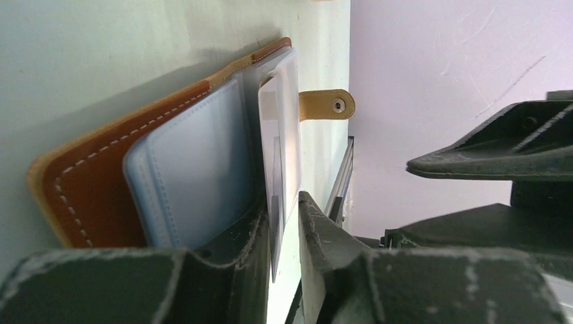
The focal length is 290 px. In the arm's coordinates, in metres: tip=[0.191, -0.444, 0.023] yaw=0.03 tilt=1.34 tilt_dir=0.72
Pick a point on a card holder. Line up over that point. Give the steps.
Card holder: at (78, 187)
Spot straight below the gripper: (284, 197)
Error right in the image ≈ -0.094 m
Error up in the image ≈ 0.032 m
Image right, in the arm's axes = (cos(yaw), sin(yaw)) = (cos(0.03), sin(0.03)) = (1.000, 0.030)
Image up, in the arm's axes = (-sin(yaw), cos(yaw)) = (-0.030, 1.000)
Move = error right · image right + error up · image up = -0.094 · (1.000, 0.030) + 0.032 · (-0.030, 1.000) = (-0.095, 0.029) m
Target = tip + move = (0.191, -0.444) + (-0.095, 0.029) = (0.096, -0.415) m
Distance to move = √((-0.095)² + 0.029²) = 0.099 m
Lined up before the move (within 0.02 m)? 0.099 ≥ 0.02, so no
